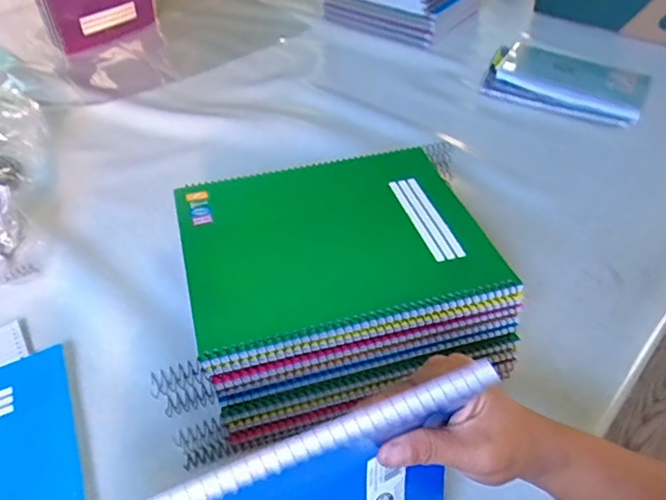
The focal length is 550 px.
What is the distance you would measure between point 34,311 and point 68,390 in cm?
11.1

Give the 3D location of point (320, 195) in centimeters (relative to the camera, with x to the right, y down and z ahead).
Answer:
(-1.1, -5.1, 51.4)

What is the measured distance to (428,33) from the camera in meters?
0.980

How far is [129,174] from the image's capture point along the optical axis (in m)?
0.714

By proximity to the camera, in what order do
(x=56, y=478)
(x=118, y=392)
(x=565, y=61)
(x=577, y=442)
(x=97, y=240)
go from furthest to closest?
(x=565, y=61) → (x=97, y=240) → (x=118, y=392) → (x=56, y=478) → (x=577, y=442)

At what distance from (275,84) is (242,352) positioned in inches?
26.29

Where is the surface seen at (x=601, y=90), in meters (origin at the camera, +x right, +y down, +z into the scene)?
(0.413, -0.244, 0.840)

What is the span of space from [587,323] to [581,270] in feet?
0.229

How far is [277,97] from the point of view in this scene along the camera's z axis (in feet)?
2.948

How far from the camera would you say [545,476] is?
1.053 ft

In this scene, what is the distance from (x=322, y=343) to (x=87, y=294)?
11.24 inches

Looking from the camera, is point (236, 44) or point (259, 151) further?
point (236, 44)

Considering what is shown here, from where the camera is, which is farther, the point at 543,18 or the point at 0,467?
the point at 543,18

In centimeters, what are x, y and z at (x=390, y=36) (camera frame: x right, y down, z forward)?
(10.6, -39.2, 100.5)

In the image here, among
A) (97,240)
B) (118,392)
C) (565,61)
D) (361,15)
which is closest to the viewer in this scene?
(118,392)

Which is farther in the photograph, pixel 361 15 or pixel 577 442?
pixel 361 15

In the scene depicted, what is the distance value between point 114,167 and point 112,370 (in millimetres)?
334

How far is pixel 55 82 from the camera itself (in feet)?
3.053

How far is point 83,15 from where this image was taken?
0.965 m

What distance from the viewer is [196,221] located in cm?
47.8

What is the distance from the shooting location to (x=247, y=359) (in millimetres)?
384

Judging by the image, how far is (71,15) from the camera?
946 millimetres

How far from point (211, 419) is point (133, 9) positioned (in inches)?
34.66
